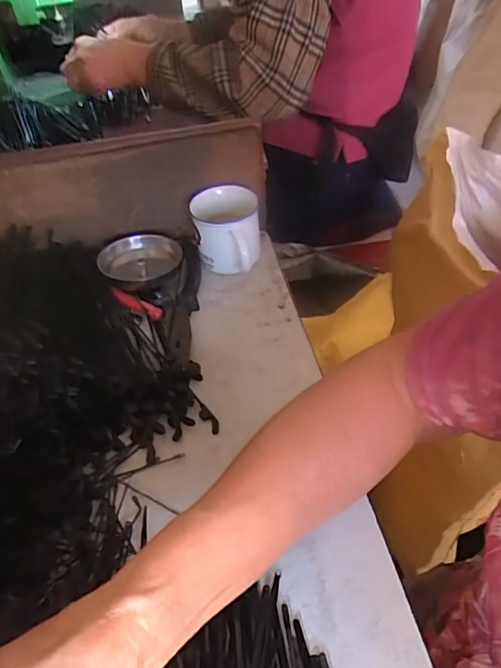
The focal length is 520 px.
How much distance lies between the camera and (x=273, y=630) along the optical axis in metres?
0.283

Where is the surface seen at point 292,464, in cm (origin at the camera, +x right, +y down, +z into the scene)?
(2.2, 6.7, 26.6)

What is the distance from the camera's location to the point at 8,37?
102.8 centimetres

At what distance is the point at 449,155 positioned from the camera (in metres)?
0.799

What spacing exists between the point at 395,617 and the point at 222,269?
330mm

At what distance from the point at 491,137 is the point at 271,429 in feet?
6.677

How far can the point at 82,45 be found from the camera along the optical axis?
0.727 metres

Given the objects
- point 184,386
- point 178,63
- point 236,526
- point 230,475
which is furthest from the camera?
point 178,63

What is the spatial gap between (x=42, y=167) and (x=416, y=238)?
0.509 meters

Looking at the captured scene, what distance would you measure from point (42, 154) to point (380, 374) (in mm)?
366

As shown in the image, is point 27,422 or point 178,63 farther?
point 178,63

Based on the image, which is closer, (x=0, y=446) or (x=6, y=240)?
(x=0, y=446)

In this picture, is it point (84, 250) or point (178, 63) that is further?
point (178, 63)

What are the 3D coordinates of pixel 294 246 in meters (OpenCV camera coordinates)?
(0.066, -0.132, 0.781)

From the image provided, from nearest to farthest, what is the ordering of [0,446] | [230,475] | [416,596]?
1. [230,475]
2. [0,446]
3. [416,596]

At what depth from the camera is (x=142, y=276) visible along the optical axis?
0.507 meters

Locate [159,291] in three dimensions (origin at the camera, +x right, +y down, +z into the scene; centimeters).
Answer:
(-8.4, -3.9, 47.7)

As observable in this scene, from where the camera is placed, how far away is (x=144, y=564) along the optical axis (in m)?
0.220

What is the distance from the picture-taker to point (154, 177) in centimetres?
50.4

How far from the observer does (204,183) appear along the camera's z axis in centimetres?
51.1

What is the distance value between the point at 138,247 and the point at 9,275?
0.124 m

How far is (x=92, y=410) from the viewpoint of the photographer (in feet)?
1.234

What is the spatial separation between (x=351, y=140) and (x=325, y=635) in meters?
0.739
